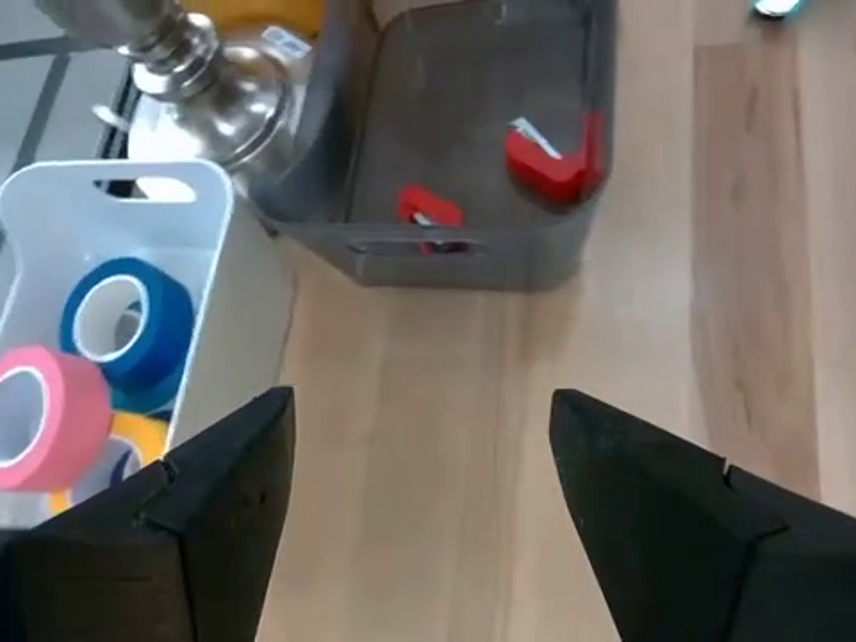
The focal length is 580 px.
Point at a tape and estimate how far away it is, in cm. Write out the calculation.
Location: (40, 419)
Edges: (20, 489), (57, 354)
Size in pixels = sqrt((57 - 20)^2 + (489 - 354)^2) = 140 px
Actual size: about 5.6 cm
Depth = focal length * actual size / size in pixels = 580 * 5.6 / 140 = 23.2 cm
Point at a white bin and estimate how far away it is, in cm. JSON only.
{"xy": [72, 225], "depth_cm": 30.5}
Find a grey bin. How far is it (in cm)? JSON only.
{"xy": [425, 82], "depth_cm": 32.6}
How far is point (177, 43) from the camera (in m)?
0.26
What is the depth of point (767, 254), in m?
0.24
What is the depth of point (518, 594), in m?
0.23
